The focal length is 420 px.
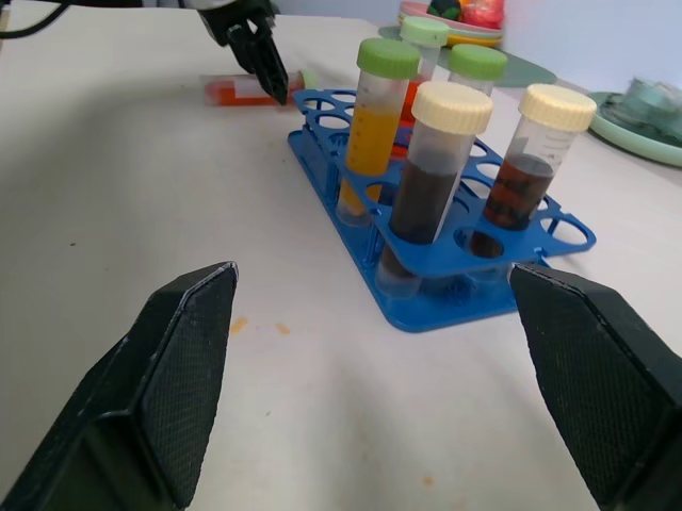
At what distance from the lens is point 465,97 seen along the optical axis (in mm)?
185

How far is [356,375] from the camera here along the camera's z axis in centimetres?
20.3

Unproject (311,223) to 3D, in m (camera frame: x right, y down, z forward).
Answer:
(-0.016, -0.021, 0.294)

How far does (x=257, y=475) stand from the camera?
161mm

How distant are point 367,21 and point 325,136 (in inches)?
26.08

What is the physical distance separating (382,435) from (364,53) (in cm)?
19.5

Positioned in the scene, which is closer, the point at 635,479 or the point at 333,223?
the point at 635,479

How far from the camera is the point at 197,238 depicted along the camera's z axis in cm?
26.5

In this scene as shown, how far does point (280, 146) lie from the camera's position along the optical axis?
1.226 feet

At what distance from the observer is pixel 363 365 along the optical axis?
0.208 m

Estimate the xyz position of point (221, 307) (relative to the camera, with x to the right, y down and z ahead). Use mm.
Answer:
(-24, 11, 88)

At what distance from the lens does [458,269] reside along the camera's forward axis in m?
0.211

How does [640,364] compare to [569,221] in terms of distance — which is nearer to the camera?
[640,364]

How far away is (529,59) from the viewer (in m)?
0.731

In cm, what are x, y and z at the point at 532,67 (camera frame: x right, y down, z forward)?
(33.5, -31.7, 71.0)

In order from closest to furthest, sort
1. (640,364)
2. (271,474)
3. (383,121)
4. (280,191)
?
(640,364)
(271,474)
(383,121)
(280,191)

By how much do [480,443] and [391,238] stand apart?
105 mm

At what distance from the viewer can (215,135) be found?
37.5 cm

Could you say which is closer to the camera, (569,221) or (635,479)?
(635,479)

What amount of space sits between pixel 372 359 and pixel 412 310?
0.040 metres

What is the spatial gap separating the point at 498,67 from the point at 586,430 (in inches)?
9.34

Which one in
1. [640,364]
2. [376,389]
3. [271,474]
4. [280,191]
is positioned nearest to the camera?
[640,364]

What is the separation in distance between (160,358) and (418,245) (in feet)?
0.573
